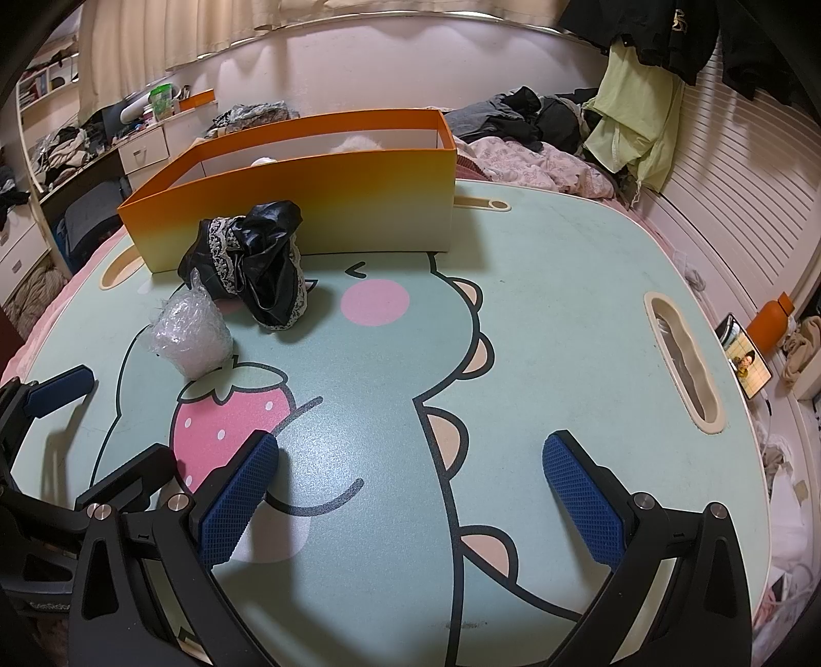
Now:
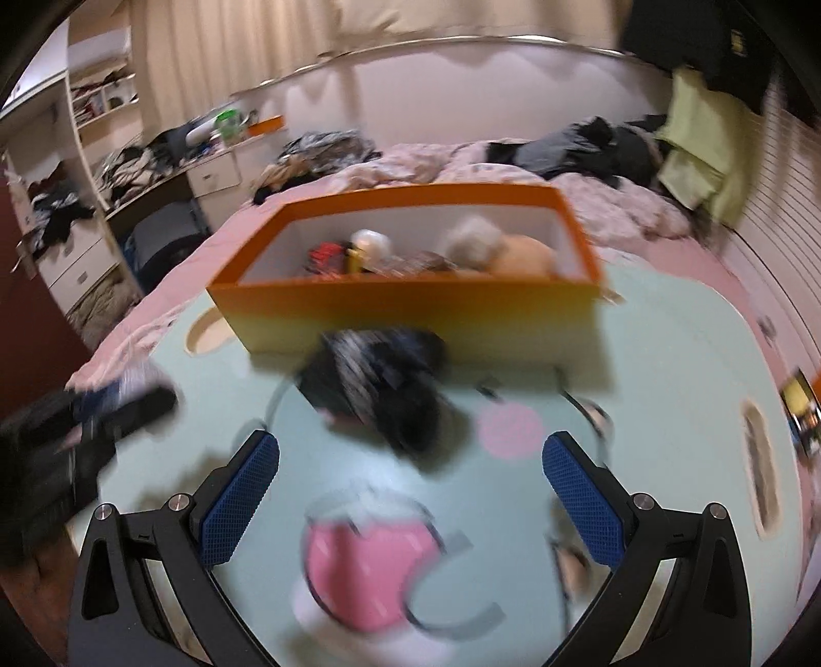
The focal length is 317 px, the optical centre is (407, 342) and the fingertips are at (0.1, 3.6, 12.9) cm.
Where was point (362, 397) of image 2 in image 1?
[225, 265]
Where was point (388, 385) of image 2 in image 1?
[248, 252]
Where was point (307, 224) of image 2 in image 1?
[213, 161]
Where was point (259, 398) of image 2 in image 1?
[155, 306]
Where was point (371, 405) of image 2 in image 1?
[232, 271]
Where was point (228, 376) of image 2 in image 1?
[132, 296]
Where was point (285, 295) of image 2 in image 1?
[177, 201]
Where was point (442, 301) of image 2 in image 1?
[307, 183]
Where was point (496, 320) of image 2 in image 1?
[355, 199]
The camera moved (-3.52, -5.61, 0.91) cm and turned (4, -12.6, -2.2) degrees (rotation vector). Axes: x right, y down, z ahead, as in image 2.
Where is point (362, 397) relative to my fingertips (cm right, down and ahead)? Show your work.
Match in image 1: (225, 265)
Lens distortion: too large to triangulate
Depth ≈ 14.0 cm
Right of the camera = (x - centre x) × depth / focal length = (362 - 407) × 14.0 / 317 = -2.0 cm
Down from the camera = (y - centre y) × depth / focal length = (397 - 342) × 14.0 / 317 = 2.4 cm
Offset = (right, down, depth) - fingertips = (-2.0, 2.4, 14.0) - (0.1, 3.6, 12.9) = (-2.1, -1.2, 1.1) cm
Is that point where the fingertips would close? maybe
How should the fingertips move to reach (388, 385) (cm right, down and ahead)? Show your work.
Match in image 1: (248, 252)
Lens distortion: too large to triangulate
Depth ≈ 14.0 cm
Right of the camera = (x - centre x) × depth / focal length = (388 - 407) × 14.0 / 317 = -0.8 cm
Down from the camera = (y - centre y) × depth / focal length = (385 - 342) × 14.0 / 317 = 1.9 cm
Offset = (right, down, depth) - fingertips = (-0.8, 1.9, 14.0) - (0.1, 3.6, 12.9) = (-0.9, -1.7, 1.1) cm
Is that point where the fingertips would close? maybe
